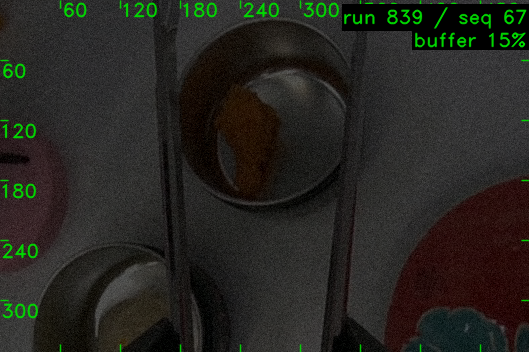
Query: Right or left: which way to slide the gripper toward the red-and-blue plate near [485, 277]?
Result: Right
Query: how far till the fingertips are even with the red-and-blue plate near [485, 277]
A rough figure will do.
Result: 12cm
